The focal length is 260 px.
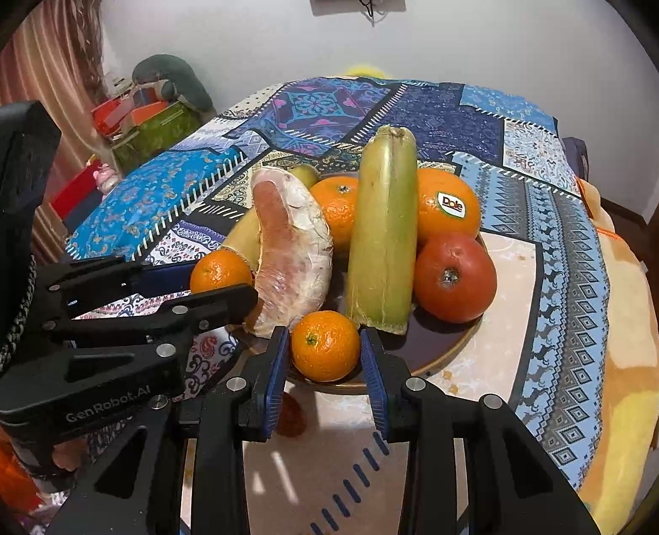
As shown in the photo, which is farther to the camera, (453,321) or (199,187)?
(199,187)

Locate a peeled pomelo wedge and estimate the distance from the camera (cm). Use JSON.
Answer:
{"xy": [294, 250], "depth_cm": 14.2}

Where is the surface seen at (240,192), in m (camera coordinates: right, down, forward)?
(-0.096, -0.082, 0.266)

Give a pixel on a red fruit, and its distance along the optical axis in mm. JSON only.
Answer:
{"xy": [454, 278], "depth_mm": 115}

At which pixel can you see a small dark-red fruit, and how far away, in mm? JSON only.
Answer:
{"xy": [290, 410], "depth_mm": 125}

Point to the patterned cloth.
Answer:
(553, 288)

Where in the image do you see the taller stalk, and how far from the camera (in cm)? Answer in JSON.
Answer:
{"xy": [385, 229], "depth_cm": 12.4}

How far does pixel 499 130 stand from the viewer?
295 mm

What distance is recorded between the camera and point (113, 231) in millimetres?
247

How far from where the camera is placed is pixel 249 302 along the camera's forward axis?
0.435 ft

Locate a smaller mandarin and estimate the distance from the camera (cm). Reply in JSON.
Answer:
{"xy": [325, 345], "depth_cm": 10.8}

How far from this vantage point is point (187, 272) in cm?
14.1

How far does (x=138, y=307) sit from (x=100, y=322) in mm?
151

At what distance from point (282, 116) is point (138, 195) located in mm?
244

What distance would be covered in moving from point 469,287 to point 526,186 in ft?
0.746

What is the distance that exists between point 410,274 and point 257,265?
0.089m

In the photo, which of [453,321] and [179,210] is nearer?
[453,321]

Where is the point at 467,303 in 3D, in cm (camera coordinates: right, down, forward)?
(6.8, 1.7, 11.4)

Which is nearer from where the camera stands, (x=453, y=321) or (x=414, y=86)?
(x=453, y=321)

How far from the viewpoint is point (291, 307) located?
13.7cm

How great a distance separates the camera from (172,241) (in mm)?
237

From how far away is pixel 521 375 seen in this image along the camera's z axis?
0.119 meters

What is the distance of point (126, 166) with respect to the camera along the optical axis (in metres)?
1.127
